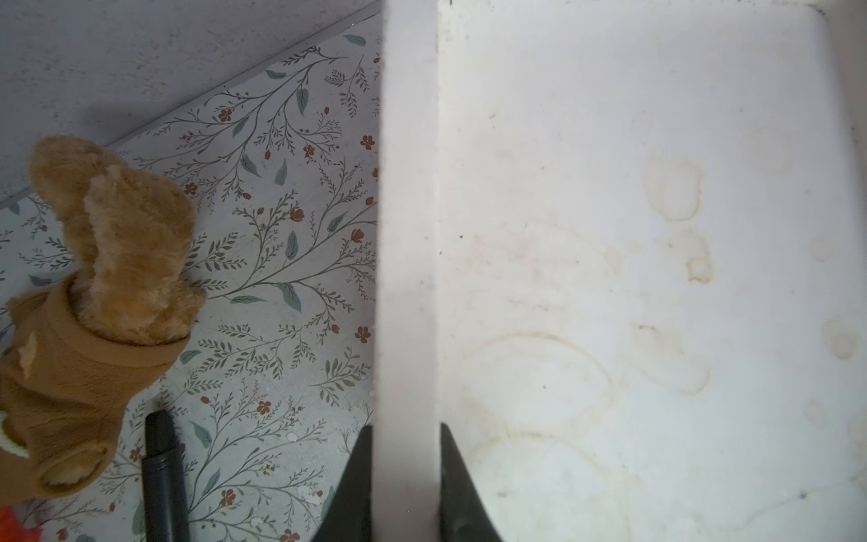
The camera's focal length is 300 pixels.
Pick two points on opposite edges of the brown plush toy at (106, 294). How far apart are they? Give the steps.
Physical size ≈ 23.6 cm
Opposite edges: (77, 490), (126, 164)
Size in pixels = √((126 − 77)² + (490 − 164)²) = 330 px
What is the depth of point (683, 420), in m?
0.106
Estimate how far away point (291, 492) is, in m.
0.311
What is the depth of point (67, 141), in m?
0.275
